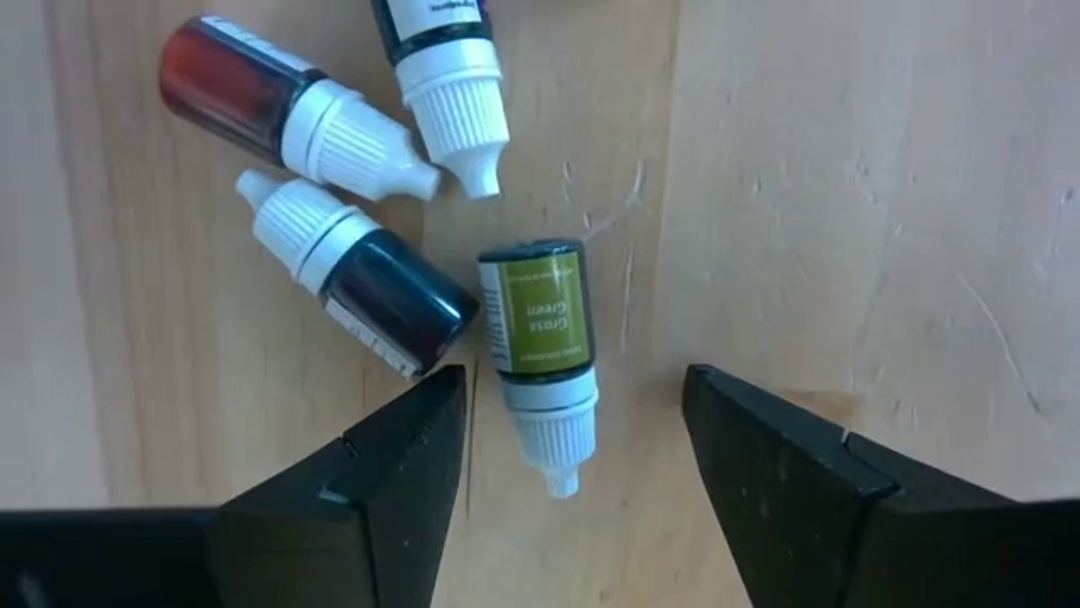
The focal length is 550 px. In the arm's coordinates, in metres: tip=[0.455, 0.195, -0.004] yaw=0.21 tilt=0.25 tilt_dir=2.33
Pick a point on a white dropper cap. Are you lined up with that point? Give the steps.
White dropper cap: pixel (552, 407)
Where the gripper would land: (591, 395)
Offset right in the picture ≈ -0.006 m
Offset up in the picture ≈ 0.001 m
Picture right, in the arm's axes = (cos(yaw), sin(yaw)) = (cos(0.21), sin(0.21)) = (0.978, 0.208)
Picture up, in the arm's axes = (-sin(yaw), cos(yaw)) = (-0.208, 0.978)
Move = offset right · picture right + offset up · picture up = -0.006 · (0.978, 0.208) + 0.001 · (-0.208, 0.978) = (-0.006, 0.000) m
Goal = tip + move = (0.455, 0.195) + (-0.006, 0.000) = (0.449, 0.195) m
Length of the move = √((-0.006)² + 0.000²) = 0.006 m
Lined up (within 0.02 m)? 0.006 < 0.02, so yes
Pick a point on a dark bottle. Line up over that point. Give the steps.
Dark bottle: pixel (399, 304)
Where the gripper would land: (591, 395)
Offset right in the picture ≈ -0.033 m
Offset up in the picture ≈ 0.019 m
Picture right, in the arm's axes = (cos(yaw), sin(yaw)) = (cos(0.21), sin(0.21)) = (0.978, 0.208)
Picture up, in the arm's axes = (-sin(yaw), cos(yaw)) = (-0.208, 0.978)
Move = offset right · picture right + offset up · picture up = -0.033 · (0.978, 0.208) + 0.019 · (-0.208, 0.978) = (-0.036, 0.012) m
Goal = tip + move = (0.455, 0.195) + (-0.036, 0.012) = (0.419, 0.207) m
Length of the move = √((-0.036)² + 0.012²) = 0.038 m
Already lined up (within 0.02 m)? 0.038 ≥ 0.02, so no
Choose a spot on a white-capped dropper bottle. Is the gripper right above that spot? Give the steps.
White-capped dropper bottle: pixel (436, 31)
Where the gripper would land: (591, 395)
Offset right in the picture ≈ -0.024 m
Offset up in the picture ≈ 0.063 m
Picture right, in the arm's axes = (cos(yaw), sin(yaw)) = (cos(0.21), sin(0.21)) = (0.978, 0.208)
Picture up, in the arm's axes = (-sin(yaw), cos(yaw)) = (-0.208, 0.978)
Move = offset right · picture right + offset up · picture up = -0.024 · (0.978, 0.208) + 0.063 · (-0.208, 0.978) = (-0.037, 0.057) m
Goal = tip + move = (0.455, 0.195) + (-0.037, 0.057) = (0.418, 0.252) m
Length of the move = √((-0.037)² + 0.057²) = 0.068 m
Lined up (within 0.02 m)? 0.068 ≥ 0.02, so no
